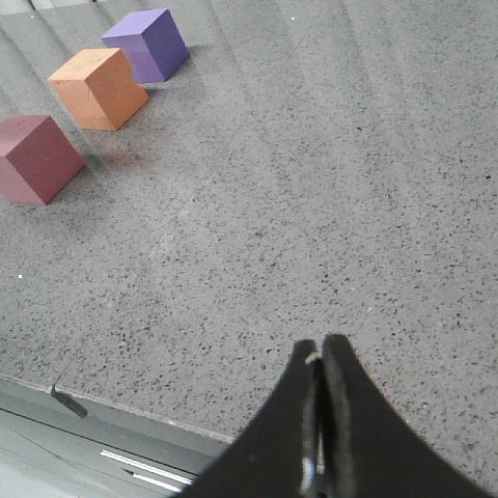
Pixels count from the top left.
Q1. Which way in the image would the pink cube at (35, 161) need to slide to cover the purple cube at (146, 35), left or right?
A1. Right.

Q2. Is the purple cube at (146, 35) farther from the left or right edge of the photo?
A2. Right.

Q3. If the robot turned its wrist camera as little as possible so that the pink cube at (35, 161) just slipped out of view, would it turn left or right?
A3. Right.

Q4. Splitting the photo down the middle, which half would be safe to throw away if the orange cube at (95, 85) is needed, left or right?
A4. Right.

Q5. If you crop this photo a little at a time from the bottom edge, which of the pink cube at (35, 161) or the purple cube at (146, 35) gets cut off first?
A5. The pink cube.

